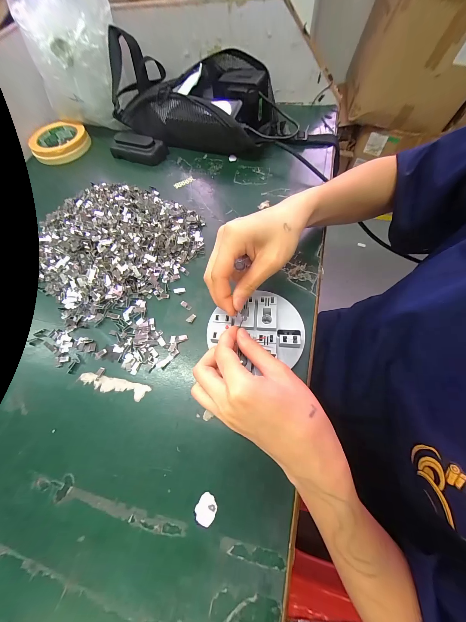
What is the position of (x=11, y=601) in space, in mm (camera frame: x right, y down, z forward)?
(-169, 221, 173)

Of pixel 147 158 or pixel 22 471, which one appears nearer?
pixel 22 471

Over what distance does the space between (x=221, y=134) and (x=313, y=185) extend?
171 mm

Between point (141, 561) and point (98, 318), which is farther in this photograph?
point (98, 318)

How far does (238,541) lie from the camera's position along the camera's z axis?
181 millimetres

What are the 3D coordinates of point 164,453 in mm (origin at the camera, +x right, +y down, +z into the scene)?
(-64, 134, 213)

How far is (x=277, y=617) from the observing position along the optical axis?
0.161 m

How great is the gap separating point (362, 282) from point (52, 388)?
98.3 cm

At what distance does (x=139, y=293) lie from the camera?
0.291m

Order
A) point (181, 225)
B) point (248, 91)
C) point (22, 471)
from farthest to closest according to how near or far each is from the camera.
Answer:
point (248, 91)
point (181, 225)
point (22, 471)

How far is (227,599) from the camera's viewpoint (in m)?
0.167

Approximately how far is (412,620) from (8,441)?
37.8 cm

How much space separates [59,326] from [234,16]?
1.870 feet

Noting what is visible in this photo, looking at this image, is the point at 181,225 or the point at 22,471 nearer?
the point at 22,471

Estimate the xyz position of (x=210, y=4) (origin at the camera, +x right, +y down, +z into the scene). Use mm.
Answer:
(-38, -506, 375)

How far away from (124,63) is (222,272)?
50.7cm

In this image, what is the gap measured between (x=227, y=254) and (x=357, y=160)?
1.407 metres

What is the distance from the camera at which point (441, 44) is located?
822 millimetres

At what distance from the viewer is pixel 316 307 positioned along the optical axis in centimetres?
26.7

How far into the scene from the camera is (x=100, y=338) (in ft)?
0.881

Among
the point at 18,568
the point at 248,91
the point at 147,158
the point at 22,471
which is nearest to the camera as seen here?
the point at 18,568

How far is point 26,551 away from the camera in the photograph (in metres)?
0.188

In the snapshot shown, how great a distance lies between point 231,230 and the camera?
0.194 metres
